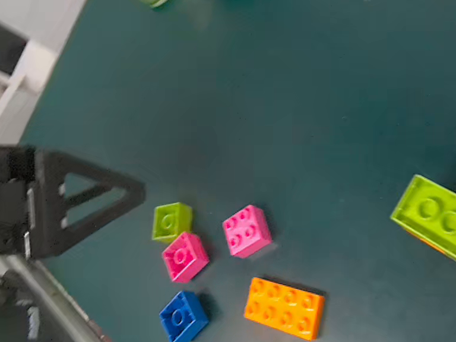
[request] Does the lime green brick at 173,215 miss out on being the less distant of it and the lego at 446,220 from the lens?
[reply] yes
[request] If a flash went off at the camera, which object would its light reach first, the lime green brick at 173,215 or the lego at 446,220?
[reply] the lego
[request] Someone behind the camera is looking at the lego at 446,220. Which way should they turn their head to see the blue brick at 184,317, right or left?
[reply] left
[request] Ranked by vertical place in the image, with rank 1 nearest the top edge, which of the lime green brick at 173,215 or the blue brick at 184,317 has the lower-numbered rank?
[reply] the lime green brick
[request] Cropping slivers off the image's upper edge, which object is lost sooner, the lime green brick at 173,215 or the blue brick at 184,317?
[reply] the lime green brick
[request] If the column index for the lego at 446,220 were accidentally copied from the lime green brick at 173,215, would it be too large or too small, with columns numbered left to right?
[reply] too small
